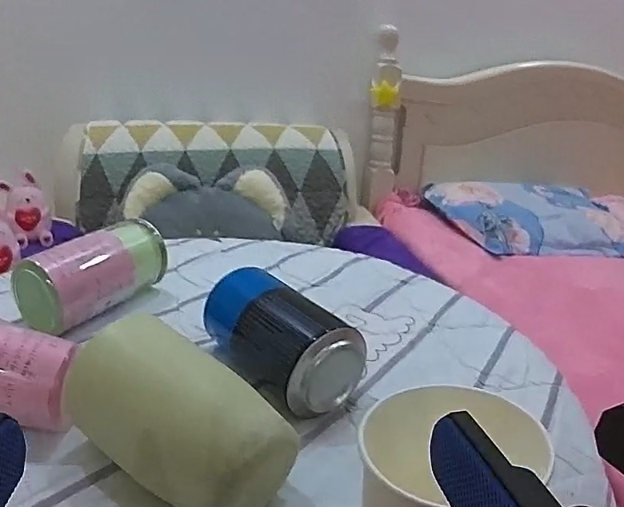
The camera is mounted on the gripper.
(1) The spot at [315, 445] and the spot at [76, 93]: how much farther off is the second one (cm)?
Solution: around 91.0 cm
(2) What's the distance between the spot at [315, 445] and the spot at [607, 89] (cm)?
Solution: around 173.5 cm
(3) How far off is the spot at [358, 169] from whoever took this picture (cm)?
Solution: around 141.8 cm
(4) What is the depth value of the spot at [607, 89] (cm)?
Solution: around 145.8 cm
